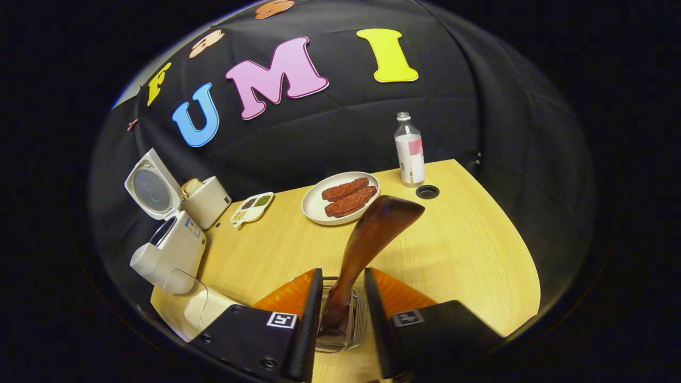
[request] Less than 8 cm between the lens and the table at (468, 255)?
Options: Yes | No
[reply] No
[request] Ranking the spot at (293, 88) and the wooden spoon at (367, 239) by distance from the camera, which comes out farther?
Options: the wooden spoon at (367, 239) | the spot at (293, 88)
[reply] the spot at (293, 88)
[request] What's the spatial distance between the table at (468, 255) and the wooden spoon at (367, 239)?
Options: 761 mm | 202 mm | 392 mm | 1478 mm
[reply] 202 mm
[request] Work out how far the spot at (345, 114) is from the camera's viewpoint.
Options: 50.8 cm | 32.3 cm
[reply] 50.8 cm
